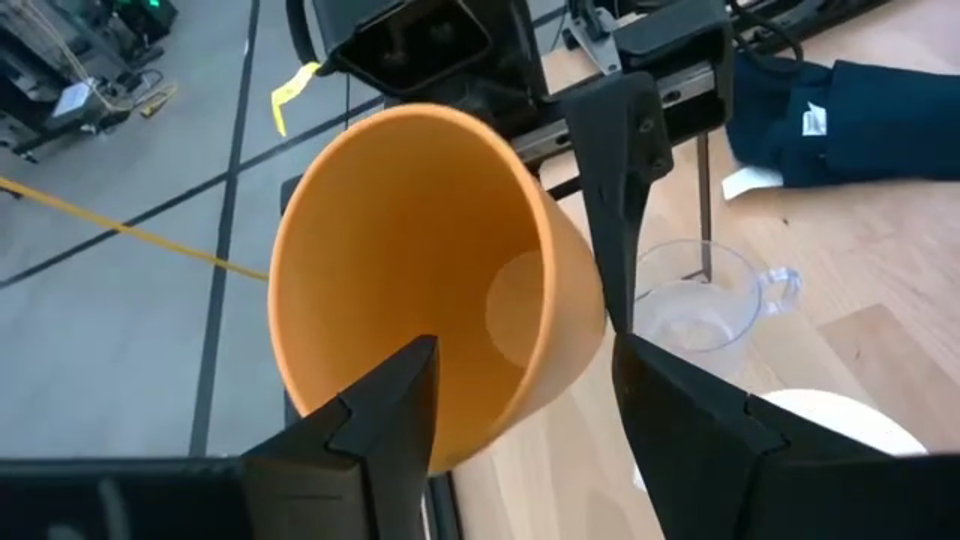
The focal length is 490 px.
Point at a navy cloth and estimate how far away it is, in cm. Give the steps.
Position in the image: (891, 140)
Endpoints: (841, 183), (848, 62)
Apparent size = sqrt((848 - 841)^2 + (183 - 62)^2) = 121 px
Actual size: about 10.4 cm
Depth = focal length * actual size / apparent size = 490 * 10.4 / 121 = 42.1 cm
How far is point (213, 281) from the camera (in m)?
2.109
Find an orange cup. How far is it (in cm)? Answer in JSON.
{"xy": [431, 246], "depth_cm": 15.1}
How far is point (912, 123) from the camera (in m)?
0.377
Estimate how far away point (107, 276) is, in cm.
244.0
